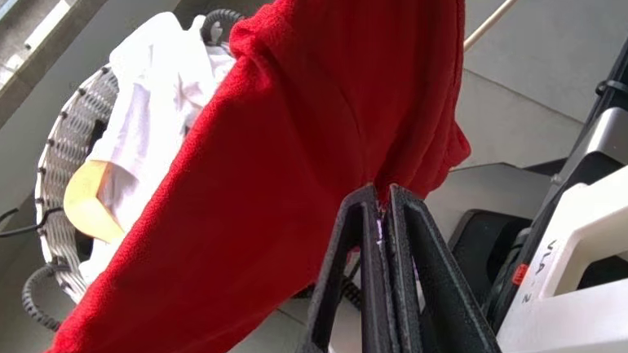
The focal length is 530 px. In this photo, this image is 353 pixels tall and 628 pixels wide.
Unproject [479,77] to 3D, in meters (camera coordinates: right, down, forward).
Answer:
(0.337, -0.199, 1.086)

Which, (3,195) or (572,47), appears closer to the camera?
(3,195)

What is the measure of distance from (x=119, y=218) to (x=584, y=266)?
1.733 feet

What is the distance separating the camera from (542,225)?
0.482m

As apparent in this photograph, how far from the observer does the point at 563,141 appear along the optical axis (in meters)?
1.024

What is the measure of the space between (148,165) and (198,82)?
0.413 ft

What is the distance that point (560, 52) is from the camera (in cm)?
109.9

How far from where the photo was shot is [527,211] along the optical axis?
0.714 m

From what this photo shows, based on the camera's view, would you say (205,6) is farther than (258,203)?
Yes

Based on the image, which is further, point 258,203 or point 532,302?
point 532,302

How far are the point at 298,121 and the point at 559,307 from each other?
0.287 meters

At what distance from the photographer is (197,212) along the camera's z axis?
14.9 centimetres

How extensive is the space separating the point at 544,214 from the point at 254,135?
42.0cm

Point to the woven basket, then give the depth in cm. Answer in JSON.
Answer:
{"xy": [65, 161], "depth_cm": 70.7}

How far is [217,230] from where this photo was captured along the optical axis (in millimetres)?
154

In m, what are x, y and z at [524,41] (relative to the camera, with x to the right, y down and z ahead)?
(0.438, -0.279, 1.112)

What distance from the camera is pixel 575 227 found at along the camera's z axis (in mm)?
409

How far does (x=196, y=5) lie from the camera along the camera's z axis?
3.779ft
